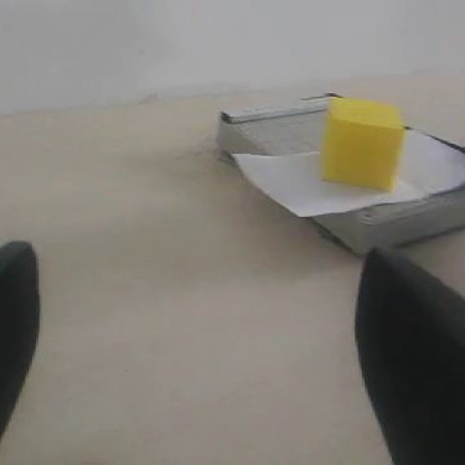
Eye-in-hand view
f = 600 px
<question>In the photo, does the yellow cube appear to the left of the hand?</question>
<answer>nope</answer>
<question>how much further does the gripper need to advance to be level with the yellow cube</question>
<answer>Roughly 38.8 cm ahead of the tips.</answer>
